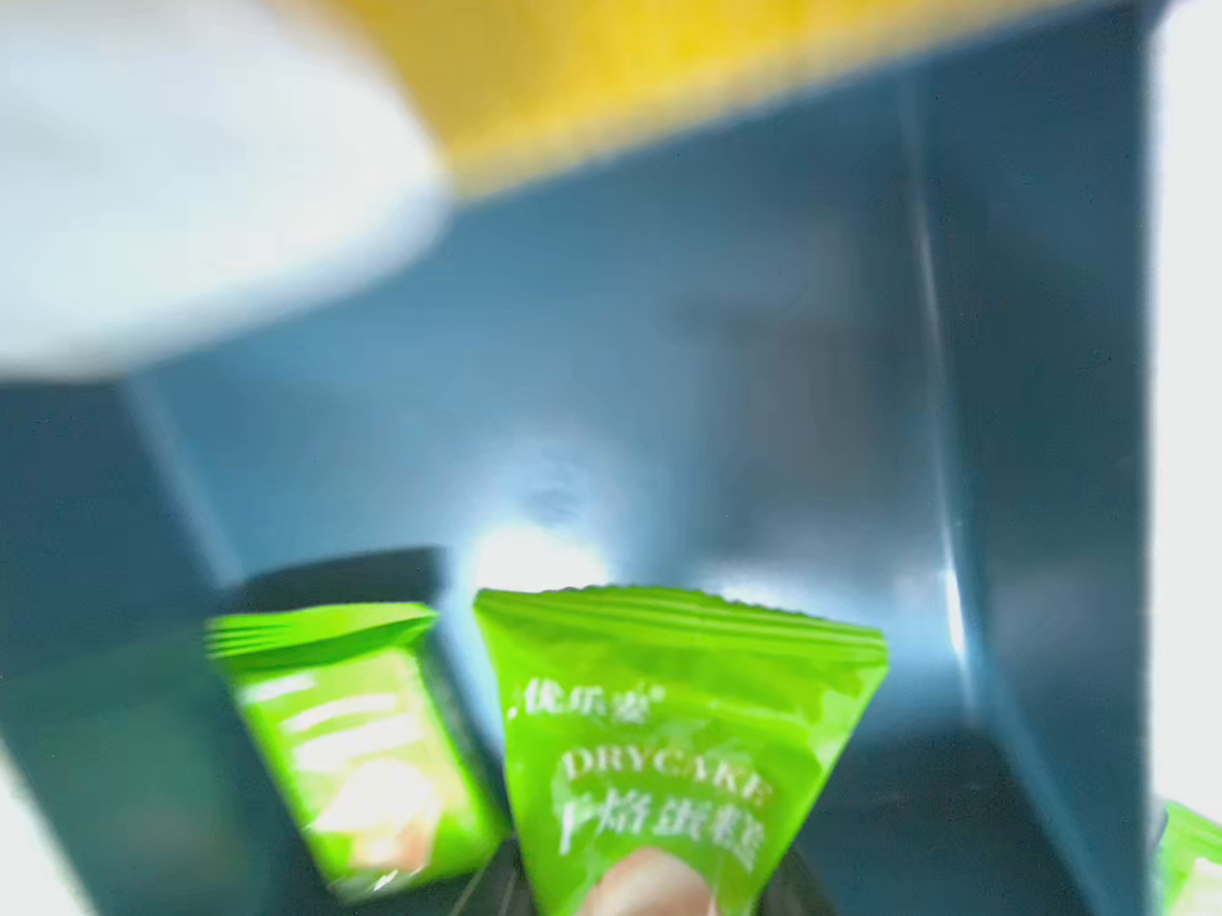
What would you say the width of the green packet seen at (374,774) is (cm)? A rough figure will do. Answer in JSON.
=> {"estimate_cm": 5}
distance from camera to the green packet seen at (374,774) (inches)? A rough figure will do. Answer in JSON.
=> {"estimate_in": 6}
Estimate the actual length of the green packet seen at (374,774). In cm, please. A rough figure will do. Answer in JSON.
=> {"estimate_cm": 8}
